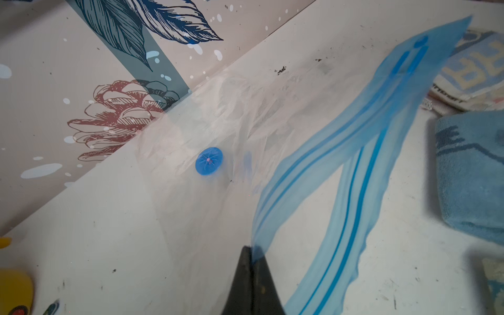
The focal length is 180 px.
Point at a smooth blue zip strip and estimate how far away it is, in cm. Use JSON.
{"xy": [382, 110], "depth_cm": 27.8}
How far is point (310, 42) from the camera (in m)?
0.42
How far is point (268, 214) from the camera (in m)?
0.25
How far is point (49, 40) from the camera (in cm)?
30.4
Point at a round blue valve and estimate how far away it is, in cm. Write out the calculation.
Pixel: (209, 161)
Opposite edges: (198, 172), (220, 150)
Size in the image = sqrt((220 - 198)**2 + (172 - 150)**2) = 31 px
Real size ~ 5.5 cm
Depth = focal length * real size / size in the image = 180 * 5.5 / 31 = 31.9 cm
